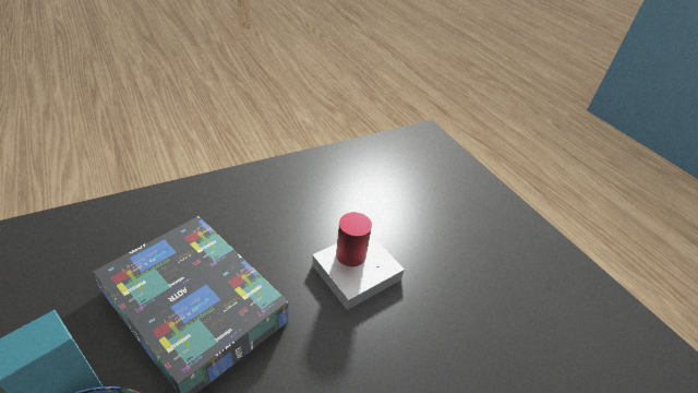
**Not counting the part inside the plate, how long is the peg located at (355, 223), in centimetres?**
7

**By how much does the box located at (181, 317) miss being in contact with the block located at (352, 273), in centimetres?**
8

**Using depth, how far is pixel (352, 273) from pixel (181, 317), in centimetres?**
23

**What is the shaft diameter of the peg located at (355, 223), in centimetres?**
5

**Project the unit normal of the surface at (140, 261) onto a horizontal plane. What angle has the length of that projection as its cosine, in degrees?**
90

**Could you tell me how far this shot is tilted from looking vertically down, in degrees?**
48

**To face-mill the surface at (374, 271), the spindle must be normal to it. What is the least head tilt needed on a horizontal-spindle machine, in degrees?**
89

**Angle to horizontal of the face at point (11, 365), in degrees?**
1

